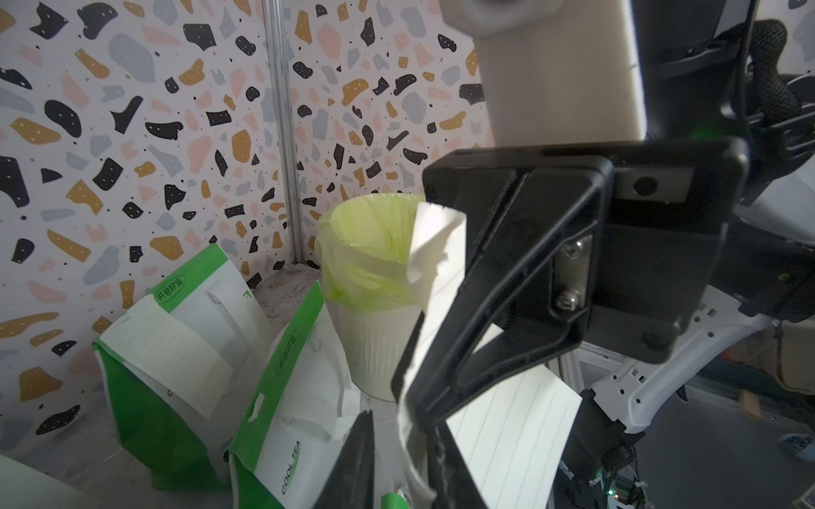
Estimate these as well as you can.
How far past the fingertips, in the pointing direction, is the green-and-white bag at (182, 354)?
About 187 mm
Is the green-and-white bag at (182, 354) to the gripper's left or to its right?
Left
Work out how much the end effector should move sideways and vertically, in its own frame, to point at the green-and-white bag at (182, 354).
Left 252 mm / down 145 mm
